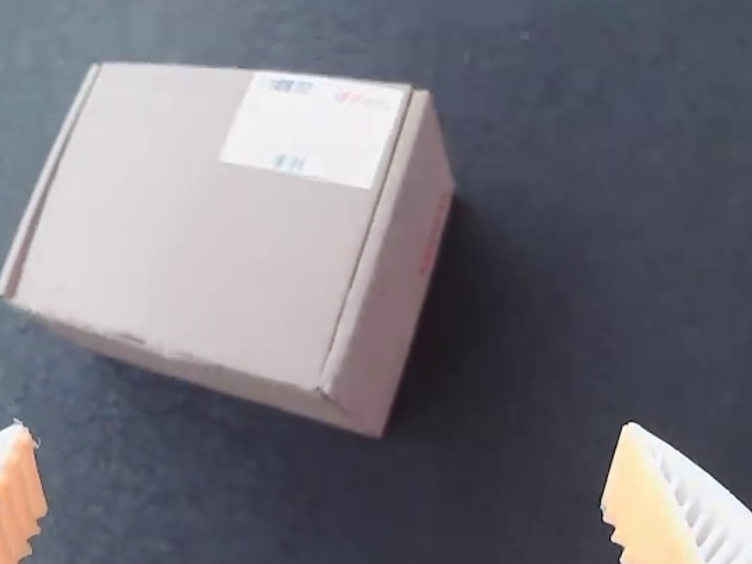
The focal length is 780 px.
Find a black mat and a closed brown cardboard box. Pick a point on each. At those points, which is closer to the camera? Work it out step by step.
Black mat: pixel (557, 189), depth ≈ 37.0 cm
Closed brown cardboard box: pixel (208, 246), depth ≈ 30.8 cm
Depths: 30.8 < 37.0
Answer: closed brown cardboard box
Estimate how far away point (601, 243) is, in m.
0.35
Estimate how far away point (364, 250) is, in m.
0.29
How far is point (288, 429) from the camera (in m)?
0.37
